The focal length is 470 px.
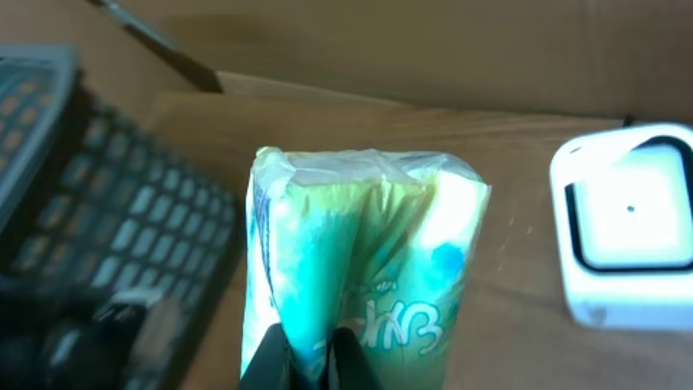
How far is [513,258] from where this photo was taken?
405mm

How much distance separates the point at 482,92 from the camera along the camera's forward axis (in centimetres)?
47.8

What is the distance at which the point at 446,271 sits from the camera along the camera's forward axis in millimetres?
96

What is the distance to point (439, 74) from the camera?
485mm

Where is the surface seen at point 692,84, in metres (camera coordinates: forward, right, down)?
(0.338, 0.247, -0.079)

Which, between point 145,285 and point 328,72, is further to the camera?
point 328,72

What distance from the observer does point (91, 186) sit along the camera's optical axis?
1.344 feet

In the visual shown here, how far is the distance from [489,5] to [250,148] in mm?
393

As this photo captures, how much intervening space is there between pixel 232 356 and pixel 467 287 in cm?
27.7

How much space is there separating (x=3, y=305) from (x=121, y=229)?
0.255 meters

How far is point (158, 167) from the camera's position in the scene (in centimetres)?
46.7

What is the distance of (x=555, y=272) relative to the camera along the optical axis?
383 mm

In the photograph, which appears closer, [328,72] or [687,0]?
[687,0]

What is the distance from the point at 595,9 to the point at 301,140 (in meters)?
0.373

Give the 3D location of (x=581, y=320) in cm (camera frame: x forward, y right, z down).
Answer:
(35.6, 17.5, 9.3)

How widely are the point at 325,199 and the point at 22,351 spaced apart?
7.27 inches

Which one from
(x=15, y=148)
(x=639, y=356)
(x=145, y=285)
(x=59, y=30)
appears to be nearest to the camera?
(x=639, y=356)

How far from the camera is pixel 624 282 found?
304 millimetres

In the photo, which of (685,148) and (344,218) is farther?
(685,148)

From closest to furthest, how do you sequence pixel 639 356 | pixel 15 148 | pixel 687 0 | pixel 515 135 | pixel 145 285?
pixel 687 0
pixel 639 356
pixel 515 135
pixel 145 285
pixel 15 148

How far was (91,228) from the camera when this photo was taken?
1.371ft

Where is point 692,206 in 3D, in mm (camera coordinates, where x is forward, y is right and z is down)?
(290, 209, 7)

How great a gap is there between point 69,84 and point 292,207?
14.50 inches
